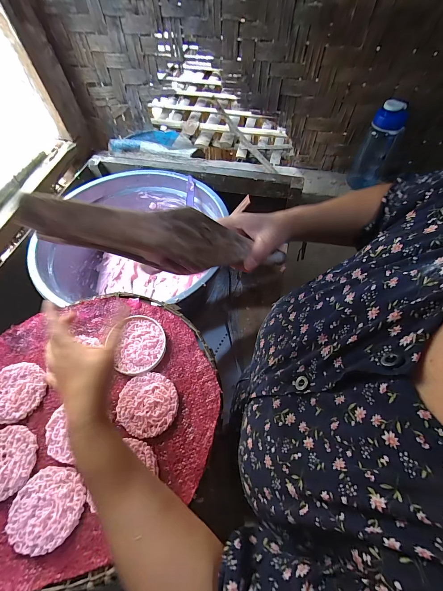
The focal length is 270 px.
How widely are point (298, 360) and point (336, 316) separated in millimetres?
59

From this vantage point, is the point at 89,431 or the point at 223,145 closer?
the point at 89,431

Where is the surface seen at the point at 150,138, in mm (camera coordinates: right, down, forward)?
(-217, -478, 827)

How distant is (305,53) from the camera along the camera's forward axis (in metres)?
0.57

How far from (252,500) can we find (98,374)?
0.637 feet

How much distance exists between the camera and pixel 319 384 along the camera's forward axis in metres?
0.25

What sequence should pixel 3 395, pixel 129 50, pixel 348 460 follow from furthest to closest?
1. pixel 129 50
2. pixel 3 395
3. pixel 348 460

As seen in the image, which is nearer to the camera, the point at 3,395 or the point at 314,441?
the point at 314,441

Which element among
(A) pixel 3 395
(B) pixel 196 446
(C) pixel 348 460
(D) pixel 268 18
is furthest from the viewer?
(D) pixel 268 18

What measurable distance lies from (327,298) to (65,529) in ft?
1.23

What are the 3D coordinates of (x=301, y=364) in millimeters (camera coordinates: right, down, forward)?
(79, 68, 269)

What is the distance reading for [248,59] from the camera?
1.980ft

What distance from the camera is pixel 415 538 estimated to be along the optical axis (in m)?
0.14

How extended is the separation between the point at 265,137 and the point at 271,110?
0.13 meters

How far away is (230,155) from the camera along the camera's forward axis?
848 millimetres

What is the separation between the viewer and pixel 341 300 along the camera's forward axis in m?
0.26

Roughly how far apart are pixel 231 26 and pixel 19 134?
2.562 feet

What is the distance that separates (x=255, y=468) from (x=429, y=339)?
0.635 feet

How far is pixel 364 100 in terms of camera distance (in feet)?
1.99

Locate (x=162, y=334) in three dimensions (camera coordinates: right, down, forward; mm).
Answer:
(-87, 57, 402)

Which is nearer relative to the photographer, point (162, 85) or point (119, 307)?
point (119, 307)

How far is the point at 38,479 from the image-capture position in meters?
0.32

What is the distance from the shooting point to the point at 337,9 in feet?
1.62
